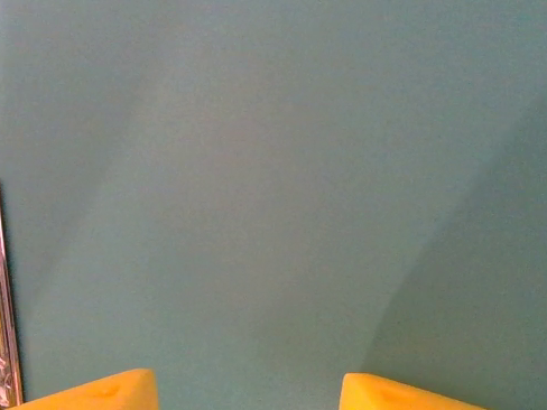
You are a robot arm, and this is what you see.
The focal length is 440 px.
At what distance from the camera does the surface at column 323, row 130 appear? Use cm. Digits only.

9.1

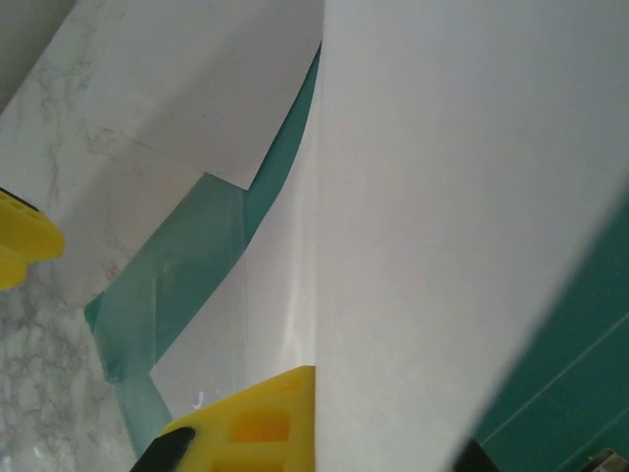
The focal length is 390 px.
At what distance from the camera does the surface at column 138, row 203 appear? Use cm. Digits only.

31.4

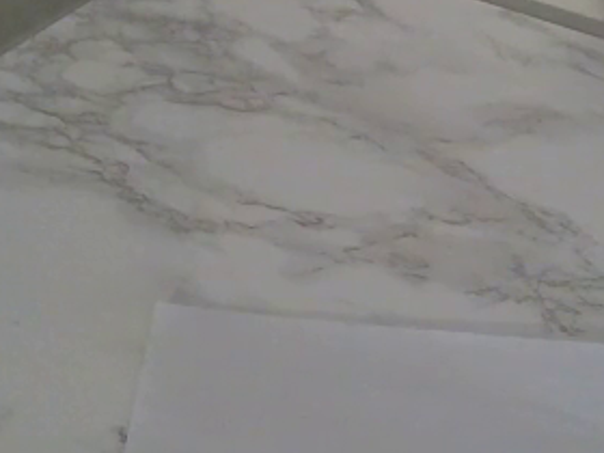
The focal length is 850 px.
At what distance from the camera does the surface at column 203, row 400 appear? Use cm. Digits only.

23.3

